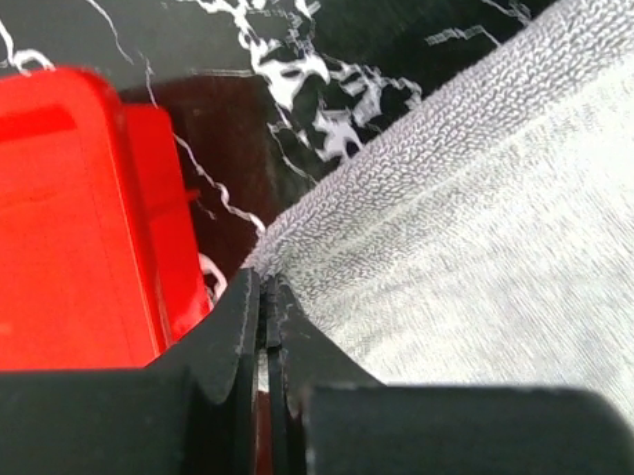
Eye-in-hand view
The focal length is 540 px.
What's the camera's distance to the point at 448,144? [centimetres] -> 15.4 cm
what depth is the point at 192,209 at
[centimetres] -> 26.6 cm
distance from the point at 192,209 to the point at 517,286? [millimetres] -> 153 mm
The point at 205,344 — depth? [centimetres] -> 9.1 cm
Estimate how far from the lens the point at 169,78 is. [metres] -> 0.250 m
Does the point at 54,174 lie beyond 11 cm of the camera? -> yes
